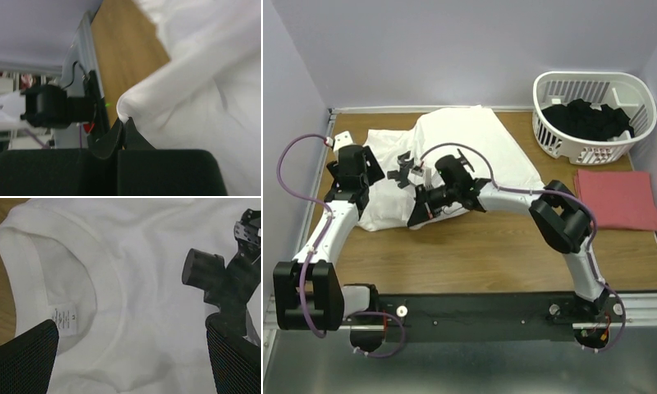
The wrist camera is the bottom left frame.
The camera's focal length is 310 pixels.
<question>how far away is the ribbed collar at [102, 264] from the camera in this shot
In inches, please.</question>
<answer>The depth is 11.5 inches.</answer>
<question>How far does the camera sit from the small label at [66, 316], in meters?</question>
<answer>Around 0.283 meters.</answer>
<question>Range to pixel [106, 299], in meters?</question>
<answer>Roughly 0.288 meters.</answer>
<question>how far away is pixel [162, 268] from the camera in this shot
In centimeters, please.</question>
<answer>About 29.6 centimeters.</answer>
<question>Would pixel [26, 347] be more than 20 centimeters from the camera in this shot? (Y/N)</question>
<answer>N.</answer>
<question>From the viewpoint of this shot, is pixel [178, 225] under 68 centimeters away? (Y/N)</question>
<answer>Y.</answer>
